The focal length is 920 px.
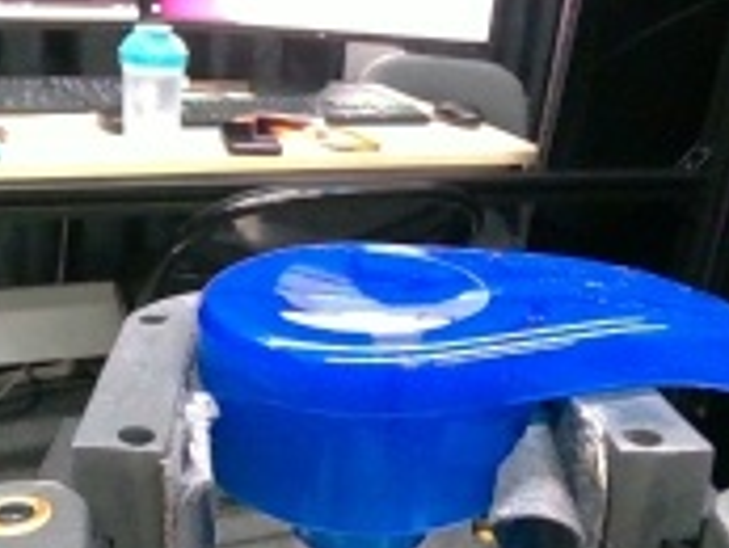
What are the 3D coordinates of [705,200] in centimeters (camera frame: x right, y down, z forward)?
(48.0, -10.2, 135.7)

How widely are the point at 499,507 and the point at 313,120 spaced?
1.352 meters

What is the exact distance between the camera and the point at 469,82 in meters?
2.111

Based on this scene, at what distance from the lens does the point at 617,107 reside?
1.354 meters

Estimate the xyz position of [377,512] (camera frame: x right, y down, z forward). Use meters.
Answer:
(0.001, 0.023, 0.087)

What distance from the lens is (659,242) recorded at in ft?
4.732

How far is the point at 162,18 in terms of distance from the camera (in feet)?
4.939

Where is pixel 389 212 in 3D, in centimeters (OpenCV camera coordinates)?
(3.0, -7.8, 121.4)

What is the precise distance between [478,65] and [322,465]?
2.159 m

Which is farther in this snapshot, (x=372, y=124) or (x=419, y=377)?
(x=372, y=124)

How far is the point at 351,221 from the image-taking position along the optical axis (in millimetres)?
1207

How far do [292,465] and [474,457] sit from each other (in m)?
0.017

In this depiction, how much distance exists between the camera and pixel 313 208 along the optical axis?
1.106m

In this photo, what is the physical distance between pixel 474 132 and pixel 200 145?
0.459m

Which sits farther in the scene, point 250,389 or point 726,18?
point 726,18

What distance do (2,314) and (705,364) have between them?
5.236 feet

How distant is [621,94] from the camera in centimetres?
135.0

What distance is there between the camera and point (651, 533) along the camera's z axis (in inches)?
3.20

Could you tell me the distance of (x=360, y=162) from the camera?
123.1cm

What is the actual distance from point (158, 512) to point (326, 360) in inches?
0.78
